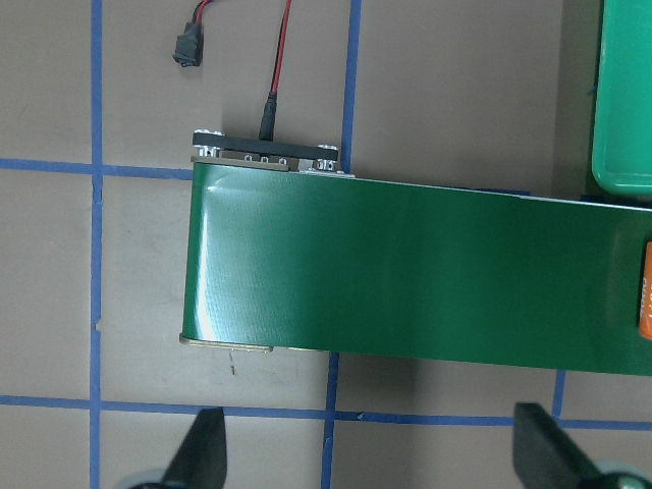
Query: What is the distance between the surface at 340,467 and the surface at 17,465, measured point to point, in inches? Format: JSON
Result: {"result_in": 13.2}
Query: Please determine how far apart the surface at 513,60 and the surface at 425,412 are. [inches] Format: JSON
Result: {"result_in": 14.3}
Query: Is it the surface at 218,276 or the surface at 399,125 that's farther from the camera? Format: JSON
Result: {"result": "surface at 399,125"}
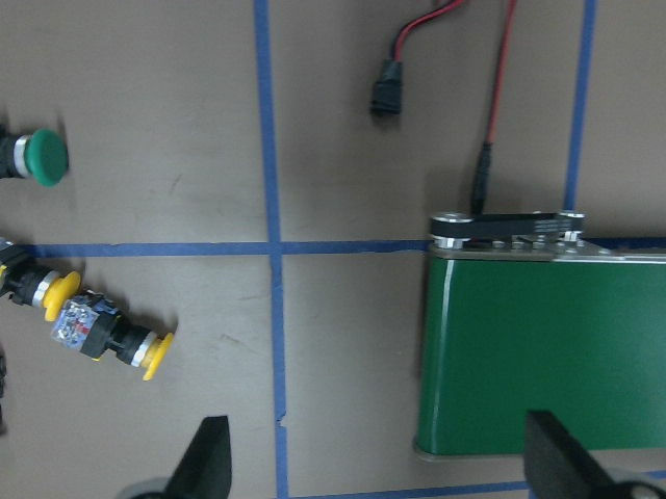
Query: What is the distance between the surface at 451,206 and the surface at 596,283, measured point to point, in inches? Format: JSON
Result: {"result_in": 4.6}
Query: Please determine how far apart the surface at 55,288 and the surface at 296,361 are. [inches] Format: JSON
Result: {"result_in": 7.3}
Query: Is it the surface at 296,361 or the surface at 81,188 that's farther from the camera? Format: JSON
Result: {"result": "surface at 296,361"}
